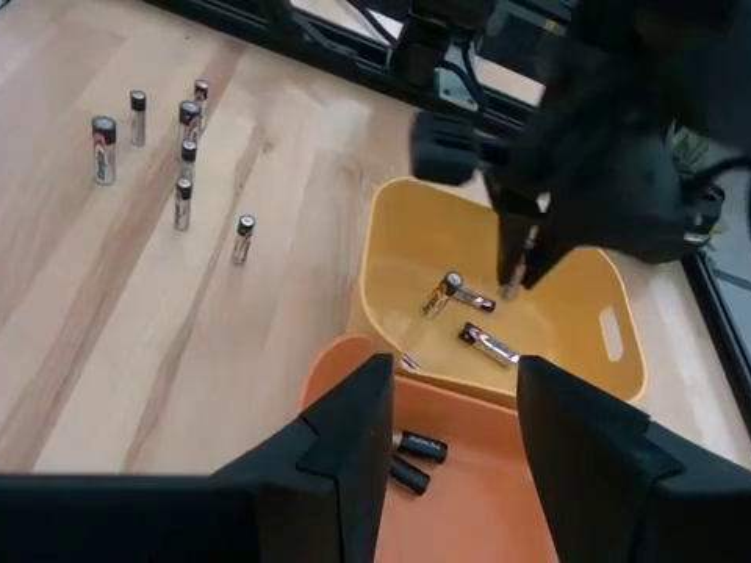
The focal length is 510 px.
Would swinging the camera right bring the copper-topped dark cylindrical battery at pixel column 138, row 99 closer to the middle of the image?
No
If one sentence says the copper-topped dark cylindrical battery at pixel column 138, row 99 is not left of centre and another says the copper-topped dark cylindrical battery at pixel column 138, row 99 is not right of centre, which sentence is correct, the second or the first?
The second
